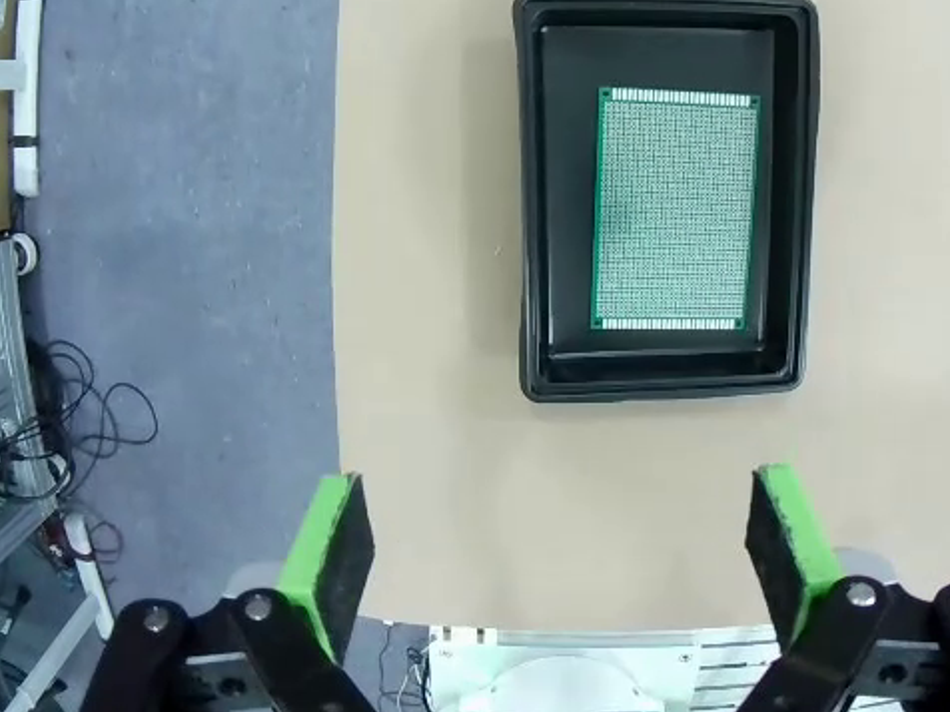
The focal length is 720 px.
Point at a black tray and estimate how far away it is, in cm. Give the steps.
Pixel: (707, 40)
Endpoints: (523, 194), (811, 194)
Size in pixels = 811 − 523 = 288 px
Real size ≈ 13.3 cm
Depth = focal length × real size / size in pixels = 720 × 13.3 / 288 = 33.2 cm
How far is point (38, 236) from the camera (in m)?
1.207
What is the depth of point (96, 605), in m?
1.371
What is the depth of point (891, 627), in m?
0.095
